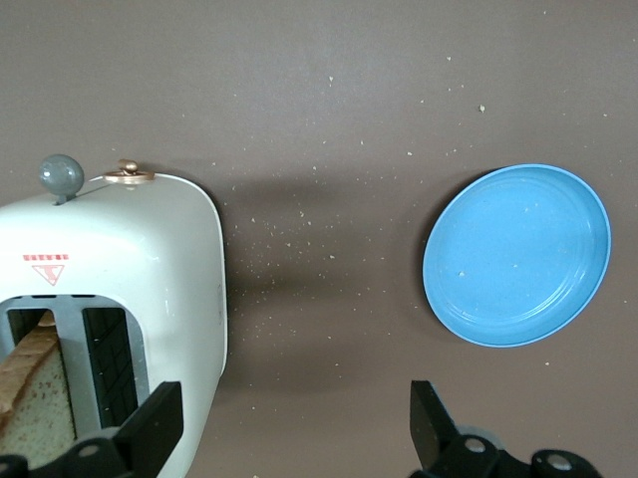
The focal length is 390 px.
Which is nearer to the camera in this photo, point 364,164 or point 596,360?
point 364,164

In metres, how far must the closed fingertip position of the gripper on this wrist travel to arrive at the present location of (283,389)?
0.295

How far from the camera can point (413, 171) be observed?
0.380m

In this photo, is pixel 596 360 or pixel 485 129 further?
pixel 596 360

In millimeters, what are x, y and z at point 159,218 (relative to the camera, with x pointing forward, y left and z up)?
(249, 105, 16)

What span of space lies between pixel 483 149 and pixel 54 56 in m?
0.397

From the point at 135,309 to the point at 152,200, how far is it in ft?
0.264

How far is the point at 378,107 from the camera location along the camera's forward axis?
36.0cm

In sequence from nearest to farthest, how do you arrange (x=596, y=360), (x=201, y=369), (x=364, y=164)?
(x=201, y=369) → (x=364, y=164) → (x=596, y=360)

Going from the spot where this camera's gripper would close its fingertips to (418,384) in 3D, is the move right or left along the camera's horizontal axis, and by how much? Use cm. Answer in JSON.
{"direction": "right", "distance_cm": 4.6}

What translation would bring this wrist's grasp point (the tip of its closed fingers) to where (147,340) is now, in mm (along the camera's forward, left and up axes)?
(68, 96, 4)

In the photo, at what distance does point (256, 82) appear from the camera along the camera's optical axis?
34.5 cm

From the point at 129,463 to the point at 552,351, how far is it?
1.579 ft

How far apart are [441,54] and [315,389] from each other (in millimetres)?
372

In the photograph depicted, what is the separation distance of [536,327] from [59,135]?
1.686 ft

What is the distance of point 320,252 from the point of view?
0.396 meters

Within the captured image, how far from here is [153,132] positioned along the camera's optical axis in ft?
1.147

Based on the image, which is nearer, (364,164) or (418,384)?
(418,384)

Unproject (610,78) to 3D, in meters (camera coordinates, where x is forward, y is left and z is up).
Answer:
(0.371, -0.279, 0.160)

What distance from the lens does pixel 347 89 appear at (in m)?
0.354

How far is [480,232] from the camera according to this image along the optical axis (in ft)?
1.305

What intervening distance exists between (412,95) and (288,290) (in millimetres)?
227

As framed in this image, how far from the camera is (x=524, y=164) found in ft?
1.194

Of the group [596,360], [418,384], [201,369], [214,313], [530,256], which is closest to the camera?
[418,384]

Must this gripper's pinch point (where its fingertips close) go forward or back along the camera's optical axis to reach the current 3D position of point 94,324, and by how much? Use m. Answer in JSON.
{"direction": "forward", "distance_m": 0.076}

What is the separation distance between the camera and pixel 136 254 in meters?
0.220

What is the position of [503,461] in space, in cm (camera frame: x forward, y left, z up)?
(10.1, -4.8, -5.7)
